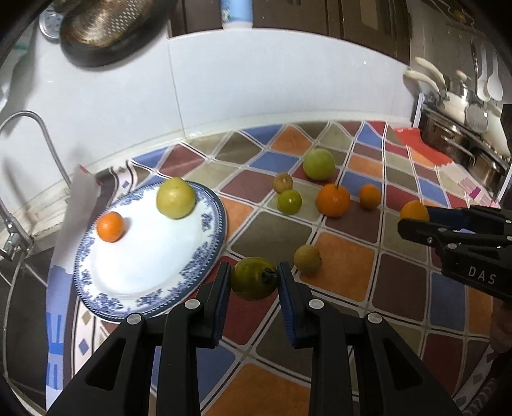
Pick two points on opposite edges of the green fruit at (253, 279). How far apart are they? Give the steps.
Actual size ~ 2.6 cm
Endpoints: (253, 256), (253, 301)
Size in pixels = 301 - 256 = 45 px
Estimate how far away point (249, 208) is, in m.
0.250
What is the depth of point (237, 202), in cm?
25.9
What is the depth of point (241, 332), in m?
0.141
